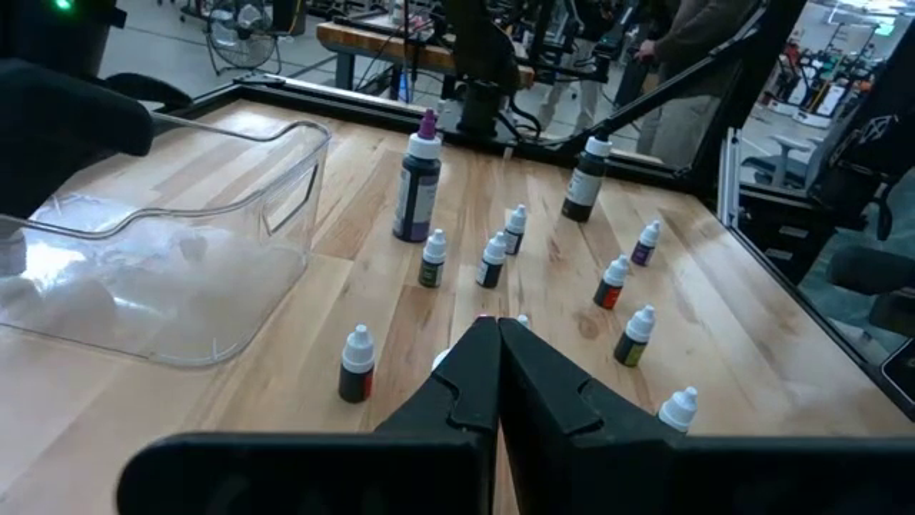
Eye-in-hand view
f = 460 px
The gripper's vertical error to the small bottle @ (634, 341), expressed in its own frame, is 11.1 cm down.
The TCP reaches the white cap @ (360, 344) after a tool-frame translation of 6.5 cm left, 7.1 cm down and 12.3 cm forward.
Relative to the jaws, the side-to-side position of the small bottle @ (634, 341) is 11.3 cm right.
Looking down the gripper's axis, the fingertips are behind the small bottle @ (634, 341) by 19.6 cm.
